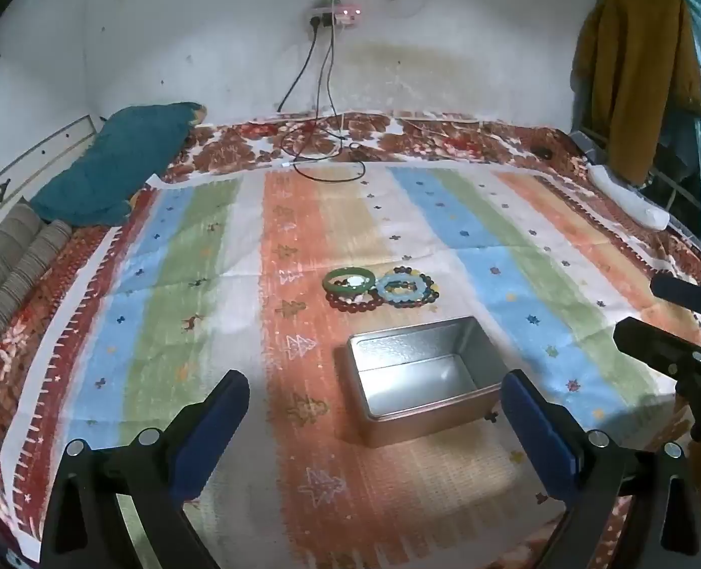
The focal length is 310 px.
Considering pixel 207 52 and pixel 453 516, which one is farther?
pixel 207 52

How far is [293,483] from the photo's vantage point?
0.230m

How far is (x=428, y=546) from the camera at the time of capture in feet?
0.600

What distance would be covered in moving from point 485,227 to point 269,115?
84.8cm

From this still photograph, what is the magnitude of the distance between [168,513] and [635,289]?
2.516 ft

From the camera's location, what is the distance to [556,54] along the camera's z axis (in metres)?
0.844

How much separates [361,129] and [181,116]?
637 mm

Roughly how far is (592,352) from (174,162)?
1.096 meters

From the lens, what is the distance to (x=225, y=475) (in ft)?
0.755

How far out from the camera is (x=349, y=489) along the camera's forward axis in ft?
0.758

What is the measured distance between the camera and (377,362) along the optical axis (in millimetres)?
327

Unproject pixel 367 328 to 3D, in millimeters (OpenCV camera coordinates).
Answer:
(21, 55, 386)

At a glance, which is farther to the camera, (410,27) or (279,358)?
(410,27)

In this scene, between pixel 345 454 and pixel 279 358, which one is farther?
pixel 279 358

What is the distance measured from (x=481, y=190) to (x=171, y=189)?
80.8 cm

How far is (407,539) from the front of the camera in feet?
0.624

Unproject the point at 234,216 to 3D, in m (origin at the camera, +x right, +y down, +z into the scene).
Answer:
(-0.231, -0.134, 0.577)

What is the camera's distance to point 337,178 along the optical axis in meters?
0.712

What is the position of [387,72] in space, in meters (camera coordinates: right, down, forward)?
(0.118, -0.768, 0.926)

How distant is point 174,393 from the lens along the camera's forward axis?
0.293m

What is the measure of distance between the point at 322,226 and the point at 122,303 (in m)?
0.376

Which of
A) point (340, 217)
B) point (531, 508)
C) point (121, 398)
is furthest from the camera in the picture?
point (340, 217)

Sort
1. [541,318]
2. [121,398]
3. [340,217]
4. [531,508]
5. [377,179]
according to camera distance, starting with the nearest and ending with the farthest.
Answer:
[531,508]
[121,398]
[541,318]
[340,217]
[377,179]
